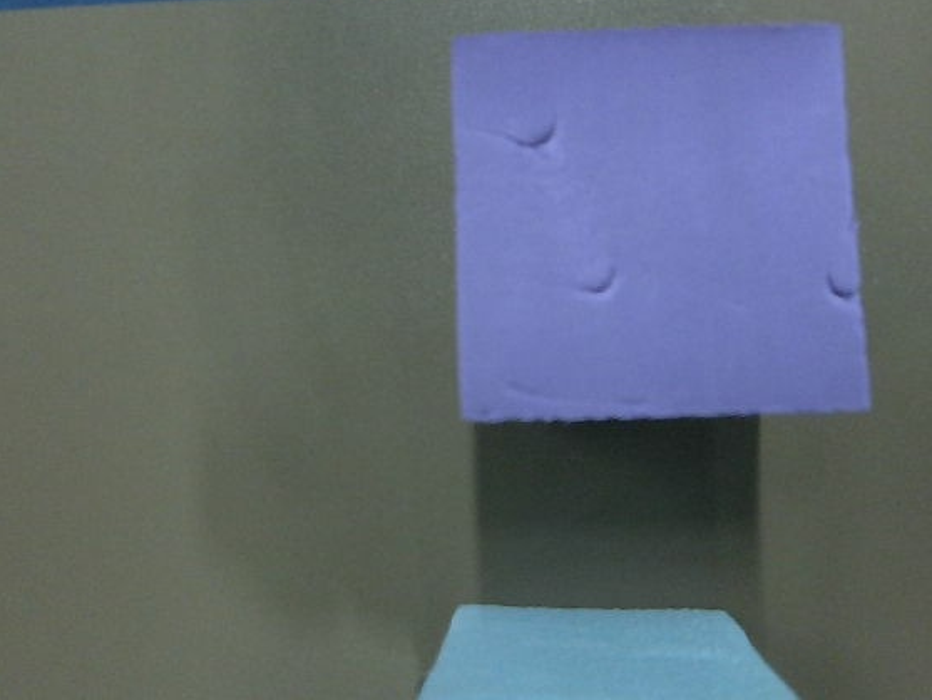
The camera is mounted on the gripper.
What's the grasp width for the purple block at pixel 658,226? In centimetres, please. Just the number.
6.0
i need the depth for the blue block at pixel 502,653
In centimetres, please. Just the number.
13.4
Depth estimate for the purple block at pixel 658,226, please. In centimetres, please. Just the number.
11.7
